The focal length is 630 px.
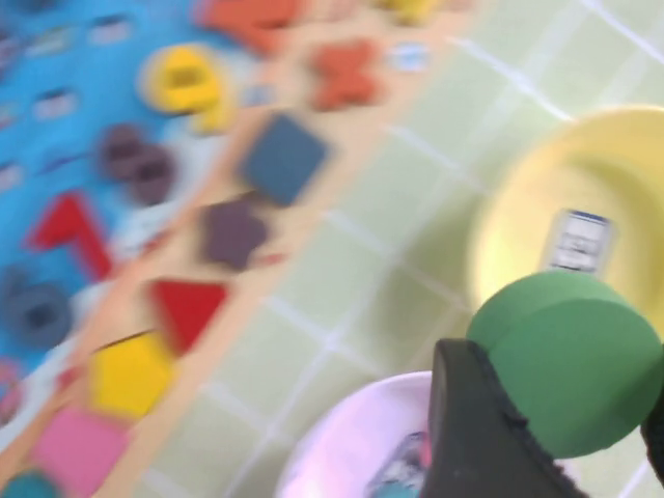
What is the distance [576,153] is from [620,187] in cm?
2.9

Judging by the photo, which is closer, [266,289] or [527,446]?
[527,446]

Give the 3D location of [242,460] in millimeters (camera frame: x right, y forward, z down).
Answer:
(-45, 310, 100)

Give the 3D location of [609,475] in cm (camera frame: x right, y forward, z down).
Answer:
(13.3, 30.9, 10.7)

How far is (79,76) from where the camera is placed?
302mm

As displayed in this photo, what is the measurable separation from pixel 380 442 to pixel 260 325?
0.081m

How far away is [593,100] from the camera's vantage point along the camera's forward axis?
30.8 cm

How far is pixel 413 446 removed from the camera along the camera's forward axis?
305 millimetres

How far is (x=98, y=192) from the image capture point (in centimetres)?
30.4

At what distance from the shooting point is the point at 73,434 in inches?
11.83

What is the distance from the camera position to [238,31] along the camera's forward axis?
306 millimetres

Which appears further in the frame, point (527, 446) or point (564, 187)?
point (564, 187)

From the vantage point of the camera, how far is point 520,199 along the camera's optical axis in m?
0.305

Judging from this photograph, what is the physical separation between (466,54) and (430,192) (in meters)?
0.069

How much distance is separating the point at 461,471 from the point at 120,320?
264 millimetres

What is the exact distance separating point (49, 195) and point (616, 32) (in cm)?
28.3

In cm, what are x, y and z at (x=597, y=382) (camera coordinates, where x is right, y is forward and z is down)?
(4.5, 10.9, 2.2)

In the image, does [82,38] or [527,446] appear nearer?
[527,446]

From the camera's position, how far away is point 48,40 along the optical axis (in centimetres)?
30.1

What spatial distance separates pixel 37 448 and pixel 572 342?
277mm

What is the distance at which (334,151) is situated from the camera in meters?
0.309
